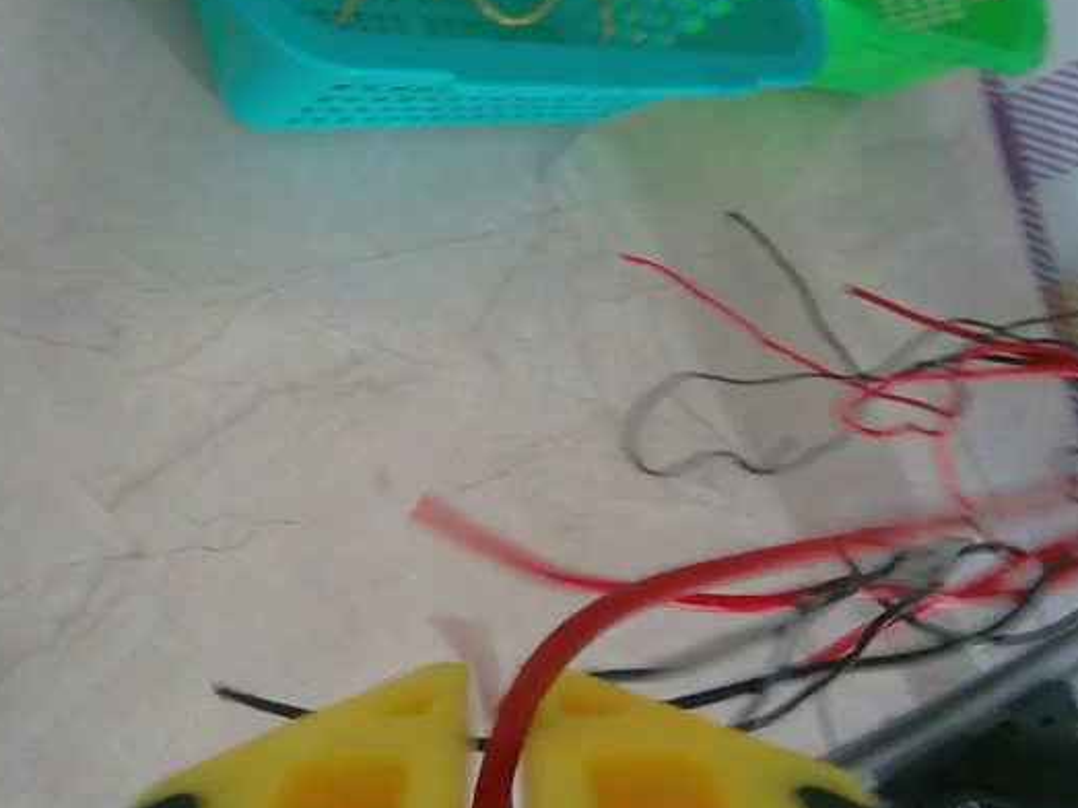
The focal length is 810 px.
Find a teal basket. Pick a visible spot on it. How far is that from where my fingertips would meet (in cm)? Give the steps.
Where the fingertips would meet: at (494, 706), depth ≈ 9.3 cm
Teal basket: at (716, 15), depth ≈ 35.9 cm
Forward = object depth - fingertip depth = 35.9 - 9.3 = 26.6 cm
Right of the fingertips ≈ 10.1 cm
Down from the fingertips ≈ -20.7 cm
Straight-line distance = √(forward² + right² + down²) = √(26.6² + 10.1² + (-20.7)²) = 35.2 cm
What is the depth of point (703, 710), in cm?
36.2
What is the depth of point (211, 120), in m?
0.299
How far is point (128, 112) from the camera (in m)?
0.283
